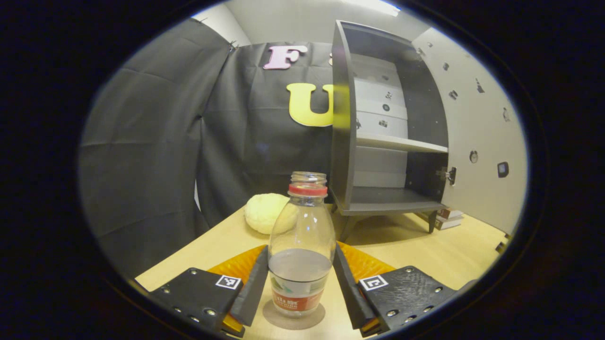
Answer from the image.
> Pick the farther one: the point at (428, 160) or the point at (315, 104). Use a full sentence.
When the point at (428, 160) and the point at (315, 104) are compared by camera distance, the farther is the point at (315, 104).
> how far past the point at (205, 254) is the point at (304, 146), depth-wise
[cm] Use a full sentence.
The distance from the camera to the point at (304, 146) exceeds that to the point at (205, 254) by 48.0 cm.
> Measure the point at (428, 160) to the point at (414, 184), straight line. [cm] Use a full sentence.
As the crow flies, the point at (428, 160) to the point at (414, 184) is 15.0 cm.
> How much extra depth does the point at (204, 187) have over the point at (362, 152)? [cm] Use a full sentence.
From the camera, the point at (204, 187) is more distant than the point at (362, 152) by 17.3 cm.
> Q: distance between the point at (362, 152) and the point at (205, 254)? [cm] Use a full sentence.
The estimated distance from the point at (205, 254) to the point at (362, 152) is 70.0 cm.
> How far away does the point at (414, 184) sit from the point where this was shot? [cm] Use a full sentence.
The picture puts the point at (414, 184) at a depth of 53.7 cm.
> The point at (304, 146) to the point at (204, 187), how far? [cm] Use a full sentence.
A straight line from the point at (304, 146) to the point at (204, 187) would be 66.0 cm long.
